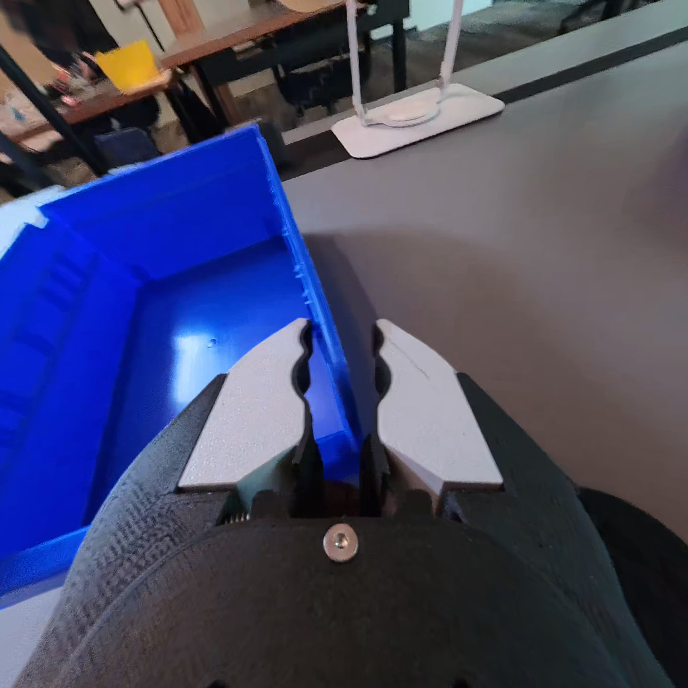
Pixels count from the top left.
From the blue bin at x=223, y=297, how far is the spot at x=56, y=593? roughly 230 mm
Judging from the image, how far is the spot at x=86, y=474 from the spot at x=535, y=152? roughly 514 mm
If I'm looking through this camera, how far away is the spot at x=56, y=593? roughly 167 mm
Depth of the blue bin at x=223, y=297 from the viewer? roughly 288 mm
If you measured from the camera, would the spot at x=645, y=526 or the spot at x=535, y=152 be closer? the spot at x=645, y=526
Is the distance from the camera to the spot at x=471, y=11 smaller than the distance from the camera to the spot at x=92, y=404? no
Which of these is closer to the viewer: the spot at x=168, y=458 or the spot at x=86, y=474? the spot at x=168, y=458
